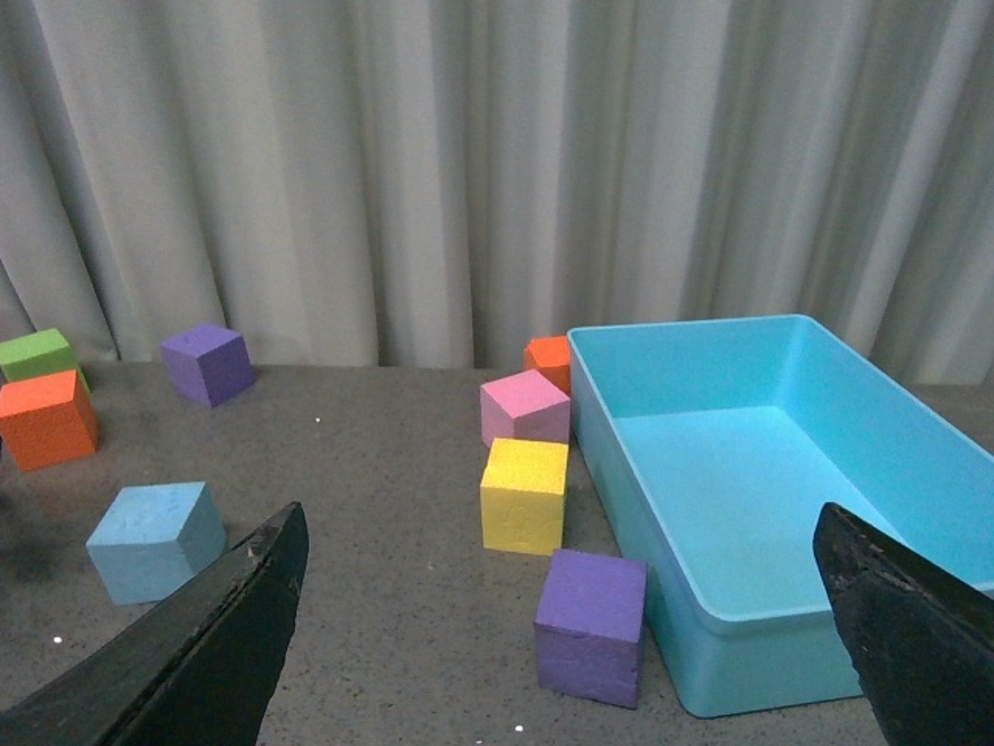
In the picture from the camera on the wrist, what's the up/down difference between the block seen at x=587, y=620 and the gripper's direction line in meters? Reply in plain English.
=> Seen from the wrist camera, the block seen at x=587, y=620 sits off the gripper axis vertically, at 0.217 metres down.
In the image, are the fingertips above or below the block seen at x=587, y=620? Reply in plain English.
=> In the image, the fingertips are above the block seen at x=587, y=620.
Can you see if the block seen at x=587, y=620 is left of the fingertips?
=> No.
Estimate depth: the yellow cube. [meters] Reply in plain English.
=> The yellow cube appears at a camera distance of 0.430 metres.
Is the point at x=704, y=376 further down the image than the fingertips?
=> No.
